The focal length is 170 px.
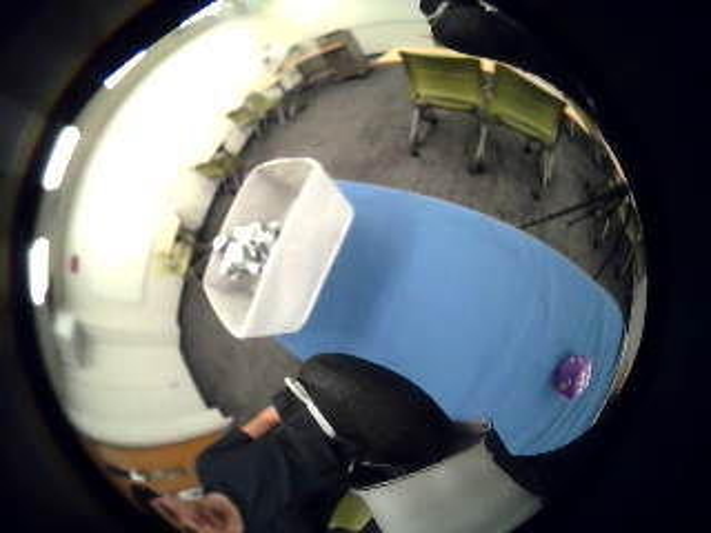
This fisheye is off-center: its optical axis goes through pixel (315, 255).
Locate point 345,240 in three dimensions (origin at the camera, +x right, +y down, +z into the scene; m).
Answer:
(0.067, -0.033, 0.392)

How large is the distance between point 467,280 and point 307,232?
0.311m

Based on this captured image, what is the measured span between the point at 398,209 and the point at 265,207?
1.088 feet

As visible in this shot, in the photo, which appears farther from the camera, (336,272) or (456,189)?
(456,189)

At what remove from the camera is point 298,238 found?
29.3cm

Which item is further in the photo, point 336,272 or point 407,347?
point 336,272

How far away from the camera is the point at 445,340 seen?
241 mm

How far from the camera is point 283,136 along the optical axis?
2.026 meters

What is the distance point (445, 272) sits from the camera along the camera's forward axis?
27.4cm

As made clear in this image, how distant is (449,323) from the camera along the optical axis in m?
0.246

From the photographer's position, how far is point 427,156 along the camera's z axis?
1.079 m

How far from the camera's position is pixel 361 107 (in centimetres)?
156.4

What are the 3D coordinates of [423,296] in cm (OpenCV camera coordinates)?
(19.9, 7.7, 28.4)

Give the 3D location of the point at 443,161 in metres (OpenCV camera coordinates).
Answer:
(0.968, -0.722, 1.012)

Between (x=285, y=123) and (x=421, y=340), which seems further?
(x=285, y=123)

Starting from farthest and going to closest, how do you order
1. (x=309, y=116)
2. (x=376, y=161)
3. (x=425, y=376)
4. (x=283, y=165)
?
(x=309, y=116) > (x=376, y=161) > (x=283, y=165) > (x=425, y=376)

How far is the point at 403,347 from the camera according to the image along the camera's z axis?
0.901ft

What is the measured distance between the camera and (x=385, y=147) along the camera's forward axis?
1270 millimetres

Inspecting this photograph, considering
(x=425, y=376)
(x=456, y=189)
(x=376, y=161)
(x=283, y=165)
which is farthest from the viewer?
(x=376, y=161)

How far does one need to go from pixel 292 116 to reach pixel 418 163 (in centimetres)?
207.0

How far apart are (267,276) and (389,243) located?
0.818ft

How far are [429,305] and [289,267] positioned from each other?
0.265 meters

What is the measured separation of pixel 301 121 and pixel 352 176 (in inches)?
57.02
